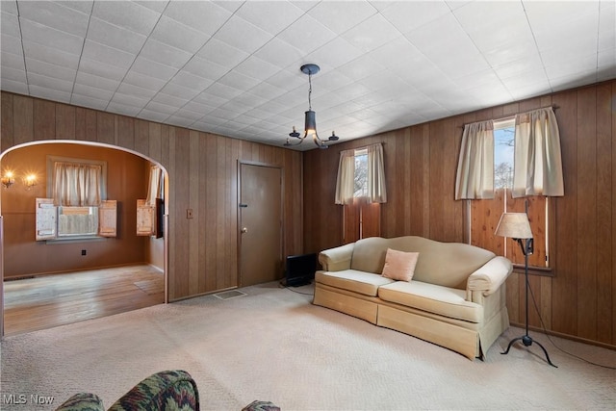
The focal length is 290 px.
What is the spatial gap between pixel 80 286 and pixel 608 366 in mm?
7247

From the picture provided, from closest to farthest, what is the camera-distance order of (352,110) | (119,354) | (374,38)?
(374,38), (119,354), (352,110)

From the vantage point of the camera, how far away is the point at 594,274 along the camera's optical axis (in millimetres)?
2914

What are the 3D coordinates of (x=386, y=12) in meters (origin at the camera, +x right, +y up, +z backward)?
(0.52, 1.27, -1.88)

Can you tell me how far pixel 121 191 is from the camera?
7.03 metres

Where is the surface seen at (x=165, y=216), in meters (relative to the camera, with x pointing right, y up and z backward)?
(-2.17, -0.16, -4.33)

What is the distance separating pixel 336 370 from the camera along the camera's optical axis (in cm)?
245

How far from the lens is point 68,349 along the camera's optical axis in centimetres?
279

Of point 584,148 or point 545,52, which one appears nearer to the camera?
point 545,52

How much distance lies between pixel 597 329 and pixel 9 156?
30.8 ft

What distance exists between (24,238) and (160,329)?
4.80 metres

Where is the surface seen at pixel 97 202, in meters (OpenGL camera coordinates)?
(-4.86, 0.07, -6.60)

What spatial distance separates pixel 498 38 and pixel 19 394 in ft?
14.7

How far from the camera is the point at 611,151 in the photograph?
2826 millimetres

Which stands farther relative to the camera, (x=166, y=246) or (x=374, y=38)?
(x=166, y=246)

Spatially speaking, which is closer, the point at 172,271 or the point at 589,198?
the point at 589,198

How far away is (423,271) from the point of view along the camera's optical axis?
3.69 m

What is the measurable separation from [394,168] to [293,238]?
2539mm

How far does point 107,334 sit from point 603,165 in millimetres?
5501

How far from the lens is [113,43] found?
7.30ft

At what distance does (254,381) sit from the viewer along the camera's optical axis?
228 cm

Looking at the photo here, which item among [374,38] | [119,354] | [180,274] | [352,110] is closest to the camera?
[374,38]

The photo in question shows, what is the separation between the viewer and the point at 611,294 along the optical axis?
9.25ft
